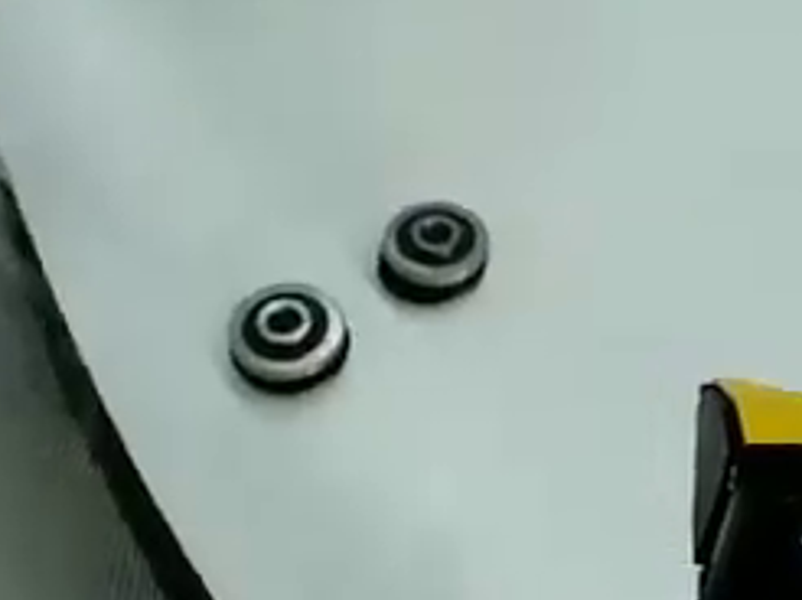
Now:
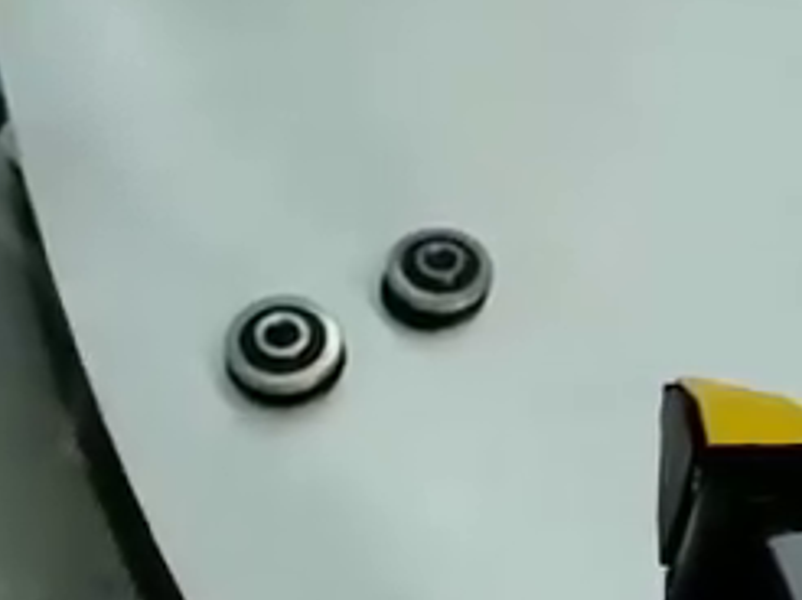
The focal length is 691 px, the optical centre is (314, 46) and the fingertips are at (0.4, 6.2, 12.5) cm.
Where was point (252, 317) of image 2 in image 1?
[253, 307]
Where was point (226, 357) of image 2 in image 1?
[230, 348]
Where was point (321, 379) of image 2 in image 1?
[326, 363]
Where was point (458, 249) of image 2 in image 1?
[452, 221]
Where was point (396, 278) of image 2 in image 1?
[392, 255]
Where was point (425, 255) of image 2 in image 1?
[420, 230]
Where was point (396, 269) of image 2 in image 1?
[392, 245]
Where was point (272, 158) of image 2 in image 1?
[257, 149]
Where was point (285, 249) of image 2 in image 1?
[278, 239]
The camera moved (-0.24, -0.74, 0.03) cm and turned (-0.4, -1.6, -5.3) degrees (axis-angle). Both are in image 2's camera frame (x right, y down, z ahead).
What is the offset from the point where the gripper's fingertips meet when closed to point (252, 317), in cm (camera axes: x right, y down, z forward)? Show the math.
Match in image 1: (253, 307)
Lens distortion: too large to triangulate
Depth by eye ≈ 23.9 cm
Right of the camera ≈ -2.3 cm
Down from the camera ≈ 10.0 cm
From the fingertips = (right, down, depth) − fingertips = (-2.3, 10.0, 23.9) − (0.4, 6.2, 12.5) = (-2.7, 3.8, 11.4) cm
Between the fingers? no
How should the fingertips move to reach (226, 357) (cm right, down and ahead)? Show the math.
Match in image 1: (230, 348)
Lens distortion: too large to triangulate
Depth by eye ≈ 22.7 cm
Right of the camera ≈ -3.1 cm
Down from the camera ≈ 11.1 cm
From the fingertips = (right, down, depth) − fingertips = (-3.1, 11.1, 22.7) − (0.4, 6.2, 12.5) = (-3.5, 4.9, 10.2) cm
Between the fingers? no
